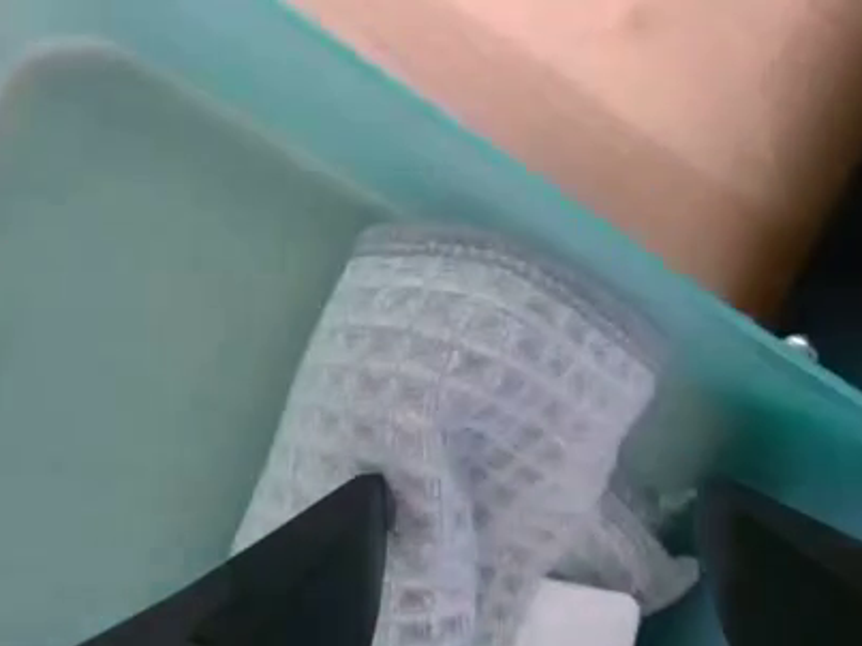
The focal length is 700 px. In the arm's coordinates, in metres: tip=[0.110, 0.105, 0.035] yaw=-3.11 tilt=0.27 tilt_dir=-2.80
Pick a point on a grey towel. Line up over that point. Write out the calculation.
Grey towel: pixel (450, 493)
Going straight down, the gripper lands at: (544, 487)
Gap right in the picture ~ -0.017 m
Gap up in the picture ~ 0.003 m
Picture right, in the arm's axes = (cos(yaw), sin(yaw)) = (cos(-3.11), sin(-3.11)) = (-1.000, -0.032)
Picture up, in the arm's axes = (-sin(yaw), cos(yaw)) = (0.032, -1.000)
Move = gap right * picture right + gap up * picture up = -0.017 * (-1.000, -0.032) + 0.003 * (0.032, -1.000) = (0.017, -0.002) m
New position = tip + move = (0.110, 0.105) + (0.017, -0.002) = (0.127, 0.103) m
Length of the move = sqrt(0.017**2 + (-0.002)**2) = 0.017 m
Lined up to begin with (within 0.02 m)? 0.017 < 0.02, so yes
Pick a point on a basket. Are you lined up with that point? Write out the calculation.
Basket: pixel (65, 321)
Going straight down, the gripper lands at: (544, 487)
Gap right in the picture ~ -0.081 m
Gap up in the picture ~ 0.024 m
Picture right, in the arm's axes = (cos(yaw), sin(yaw)) = (cos(-3.11), sin(-3.11)) = (-1.000, -0.032)
Picture up, in the arm's axes = (-sin(yaw), cos(yaw)) = (0.032, -1.000)
Move = gap right * picture right + gap up * picture up = -0.081 * (-1.000, -0.032) + 0.024 * (0.032, -1.000) = (0.082, -0.021) m
New position = tip + move = (0.110, 0.105) + (0.082, -0.021) = (0.192, 0.084) m
Length of the move = sqrt(0.082**2 + (-0.021)**2) = 0.085 m
Lined up (within 0.02 m)? 0.085 >= 0.02, so no
